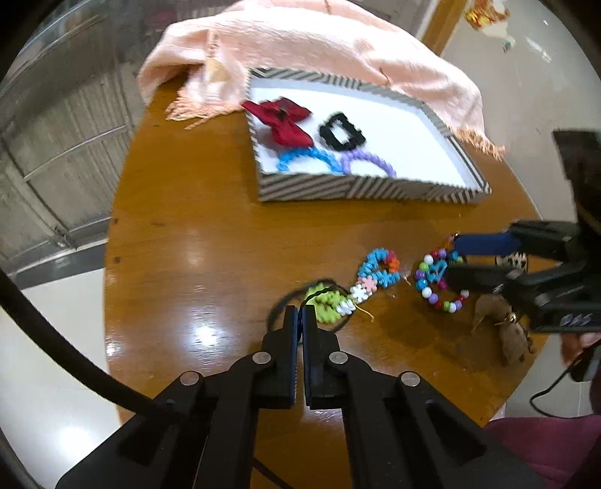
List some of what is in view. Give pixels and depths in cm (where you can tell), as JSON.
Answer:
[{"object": "multicolour bead bracelet", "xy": [437, 279]}, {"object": "black scrunchie", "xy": [342, 132], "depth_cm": 26.2}, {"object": "striped tray", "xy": [376, 190], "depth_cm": 20.5}, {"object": "peach cloth", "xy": [319, 49]}, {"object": "brown fabric bow", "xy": [503, 331]}, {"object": "blue bead bracelet", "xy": [379, 267]}]

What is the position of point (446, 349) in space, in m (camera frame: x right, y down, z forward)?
(0.134, 0.089, 0.169)

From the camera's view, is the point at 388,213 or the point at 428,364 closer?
the point at 428,364

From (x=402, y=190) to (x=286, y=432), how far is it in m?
0.234

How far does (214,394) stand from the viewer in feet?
0.205

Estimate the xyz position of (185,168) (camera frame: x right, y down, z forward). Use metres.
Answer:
(-0.116, -0.085, 0.200)

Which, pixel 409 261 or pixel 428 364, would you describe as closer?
pixel 428 364

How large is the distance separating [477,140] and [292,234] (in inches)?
21.95

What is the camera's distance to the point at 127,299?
0.139 m

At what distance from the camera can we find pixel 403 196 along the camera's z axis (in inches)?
8.82

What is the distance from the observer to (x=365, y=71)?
1.063 feet

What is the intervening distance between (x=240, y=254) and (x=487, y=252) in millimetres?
199

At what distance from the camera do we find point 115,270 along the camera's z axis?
14.5 cm

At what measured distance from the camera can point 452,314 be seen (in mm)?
186

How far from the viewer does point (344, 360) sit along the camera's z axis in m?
0.075

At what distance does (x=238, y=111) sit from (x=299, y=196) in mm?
172

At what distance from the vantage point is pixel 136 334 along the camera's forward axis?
130 millimetres

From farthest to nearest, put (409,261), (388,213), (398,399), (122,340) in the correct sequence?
(388,213) → (409,261) → (122,340) → (398,399)
